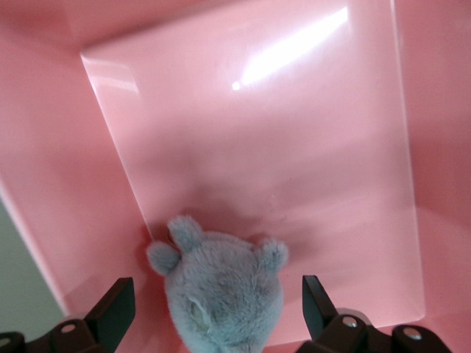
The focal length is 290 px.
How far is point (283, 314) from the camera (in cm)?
26.8
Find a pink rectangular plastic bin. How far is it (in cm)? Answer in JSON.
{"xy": [305, 123], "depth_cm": 21.4}
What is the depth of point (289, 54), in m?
0.200
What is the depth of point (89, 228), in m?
0.186
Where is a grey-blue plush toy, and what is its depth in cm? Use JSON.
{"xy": [224, 292], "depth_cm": 19.1}
